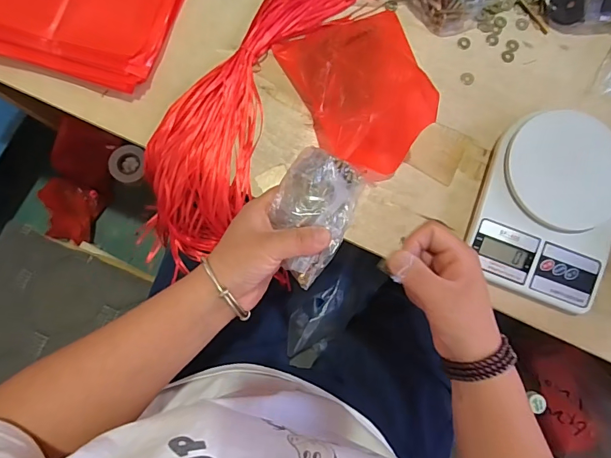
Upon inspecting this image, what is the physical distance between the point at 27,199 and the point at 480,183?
879mm

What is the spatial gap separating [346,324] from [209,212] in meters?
0.301

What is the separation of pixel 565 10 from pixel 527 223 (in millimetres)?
268

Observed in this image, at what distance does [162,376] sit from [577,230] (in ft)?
1.468

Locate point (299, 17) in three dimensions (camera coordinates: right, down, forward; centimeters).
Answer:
(-0.7, -25.4, 48.8)

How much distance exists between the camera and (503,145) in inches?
18.09

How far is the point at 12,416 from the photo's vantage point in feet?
0.967

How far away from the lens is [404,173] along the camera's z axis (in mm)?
479

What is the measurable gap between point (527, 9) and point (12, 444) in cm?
66.3

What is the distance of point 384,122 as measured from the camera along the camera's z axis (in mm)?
457

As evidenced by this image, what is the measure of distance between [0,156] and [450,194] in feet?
2.475

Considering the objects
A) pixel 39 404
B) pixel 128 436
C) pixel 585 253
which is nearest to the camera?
pixel 128 436

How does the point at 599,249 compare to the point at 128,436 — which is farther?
the point at 599,249

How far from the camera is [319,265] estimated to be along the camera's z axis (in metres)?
0.353

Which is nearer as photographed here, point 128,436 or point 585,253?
point 128,436

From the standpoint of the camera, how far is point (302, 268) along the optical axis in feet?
1.141

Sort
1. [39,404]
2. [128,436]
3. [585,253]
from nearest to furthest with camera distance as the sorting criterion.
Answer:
1. [128,436]
2. [39,404]
3. [585,253]

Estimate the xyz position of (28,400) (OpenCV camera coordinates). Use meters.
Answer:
(-0.199, 0.123, 0.305)

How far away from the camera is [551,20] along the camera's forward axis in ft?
1.639

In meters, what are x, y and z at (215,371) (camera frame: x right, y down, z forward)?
(-0.099, 0.157, 0.463)

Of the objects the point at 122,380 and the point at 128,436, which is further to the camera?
the point at 122,380

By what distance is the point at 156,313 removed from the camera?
1.090 feet

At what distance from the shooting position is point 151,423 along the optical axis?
10.23 inches
